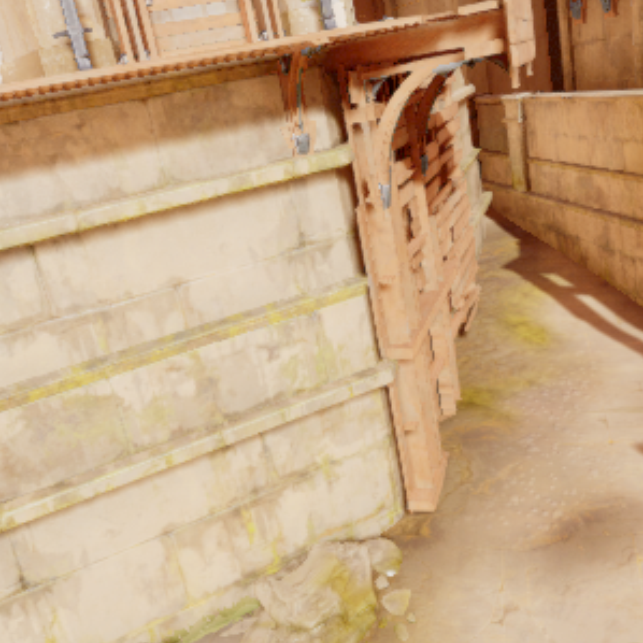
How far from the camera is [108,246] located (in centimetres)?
563

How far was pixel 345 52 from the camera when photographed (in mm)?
6073

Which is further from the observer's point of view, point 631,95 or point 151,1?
point 631,95

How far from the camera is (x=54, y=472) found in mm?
5819

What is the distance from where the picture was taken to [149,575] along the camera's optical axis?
641 cm

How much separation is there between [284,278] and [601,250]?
22.9 ft

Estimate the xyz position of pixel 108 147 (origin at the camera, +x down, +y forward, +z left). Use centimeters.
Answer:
(-142, 544, 172)

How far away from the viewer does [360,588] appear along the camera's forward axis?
6.65 metres

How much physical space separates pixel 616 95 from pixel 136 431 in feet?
26.6

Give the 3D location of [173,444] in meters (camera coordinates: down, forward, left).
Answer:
(1.06, 6.14, 1.31)

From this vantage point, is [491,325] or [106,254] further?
[491,325]

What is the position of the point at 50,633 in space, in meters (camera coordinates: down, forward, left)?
(2.69, 6.14, 2.37)

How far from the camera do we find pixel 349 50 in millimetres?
6057

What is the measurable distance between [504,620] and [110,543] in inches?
140

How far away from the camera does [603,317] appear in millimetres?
10477

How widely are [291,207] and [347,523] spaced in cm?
331

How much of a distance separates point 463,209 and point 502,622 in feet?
20.5

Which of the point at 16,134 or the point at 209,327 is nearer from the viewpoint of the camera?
the point at 16,134

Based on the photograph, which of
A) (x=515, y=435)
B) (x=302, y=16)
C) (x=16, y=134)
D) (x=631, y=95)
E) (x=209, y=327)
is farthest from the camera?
(x=631, y=95)

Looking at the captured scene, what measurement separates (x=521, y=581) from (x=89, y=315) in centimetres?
459

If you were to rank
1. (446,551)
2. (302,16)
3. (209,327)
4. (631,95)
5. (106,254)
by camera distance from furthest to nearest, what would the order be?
1. (631,95)
2. (302,16)
3. (446,551)
4. (209,327)
5. (106,254)

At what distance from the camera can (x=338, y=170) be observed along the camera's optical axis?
21.0 feet

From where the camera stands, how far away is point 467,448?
8.11 meters
